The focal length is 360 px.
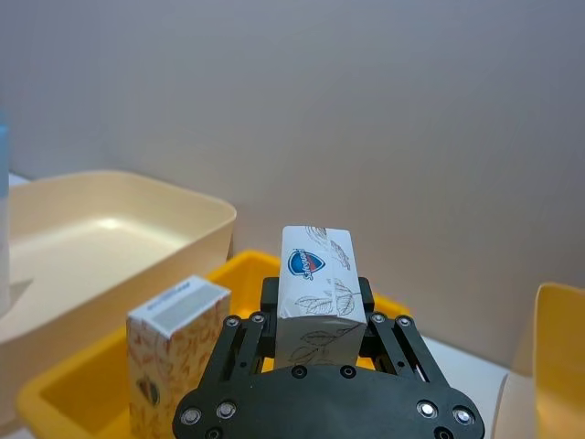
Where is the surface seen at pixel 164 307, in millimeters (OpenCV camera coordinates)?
(-80, 55, 222)

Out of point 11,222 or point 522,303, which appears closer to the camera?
point 522,303

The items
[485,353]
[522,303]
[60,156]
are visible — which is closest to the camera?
[522,303]

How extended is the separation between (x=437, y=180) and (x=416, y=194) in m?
0.03

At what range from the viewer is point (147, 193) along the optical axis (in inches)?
20.52

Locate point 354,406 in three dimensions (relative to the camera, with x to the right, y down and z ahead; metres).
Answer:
(0.018, 0.055, 0.105)

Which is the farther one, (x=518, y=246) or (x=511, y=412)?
(x=518, y=246)

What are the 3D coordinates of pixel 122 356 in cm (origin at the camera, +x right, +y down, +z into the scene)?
(-11.6, 9.3, 24.2)

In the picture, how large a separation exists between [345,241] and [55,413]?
17.0cm

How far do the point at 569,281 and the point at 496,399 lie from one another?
13.4cm

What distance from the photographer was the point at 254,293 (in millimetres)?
385

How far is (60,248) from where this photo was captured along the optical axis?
45.8 centimetres

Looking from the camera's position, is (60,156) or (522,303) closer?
(522,303)

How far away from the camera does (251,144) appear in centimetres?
45.2

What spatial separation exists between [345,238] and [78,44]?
572 millimetres

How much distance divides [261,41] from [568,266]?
397 millimetres

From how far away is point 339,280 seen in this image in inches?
6.04

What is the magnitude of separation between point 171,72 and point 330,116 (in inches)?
9.10

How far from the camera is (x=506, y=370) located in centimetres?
38.3

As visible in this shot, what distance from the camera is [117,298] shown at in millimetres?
281

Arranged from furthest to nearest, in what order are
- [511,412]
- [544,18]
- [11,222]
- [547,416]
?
[11,222] → [547,416] → [544,18] → [511,412]

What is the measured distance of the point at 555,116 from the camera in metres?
0.32

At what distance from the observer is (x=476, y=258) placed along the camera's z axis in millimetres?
376
